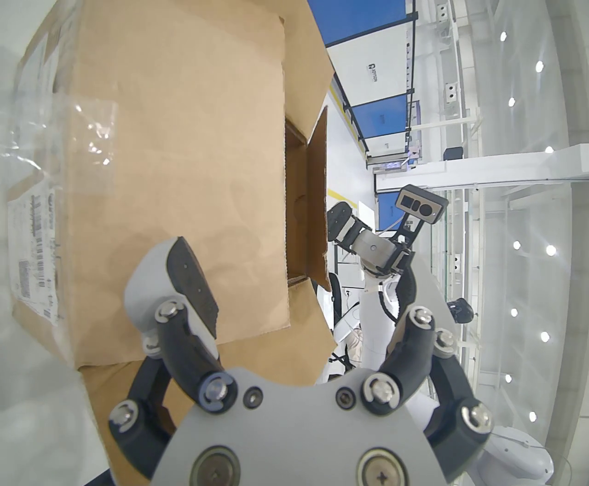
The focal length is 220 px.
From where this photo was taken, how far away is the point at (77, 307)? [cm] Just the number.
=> 10.4
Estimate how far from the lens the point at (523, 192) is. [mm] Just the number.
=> 4671
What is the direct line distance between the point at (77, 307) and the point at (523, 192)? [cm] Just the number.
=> 701.0
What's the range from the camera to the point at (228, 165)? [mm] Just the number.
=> 181
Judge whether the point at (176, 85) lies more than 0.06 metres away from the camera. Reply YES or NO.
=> YES
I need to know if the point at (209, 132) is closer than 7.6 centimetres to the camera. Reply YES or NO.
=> NO
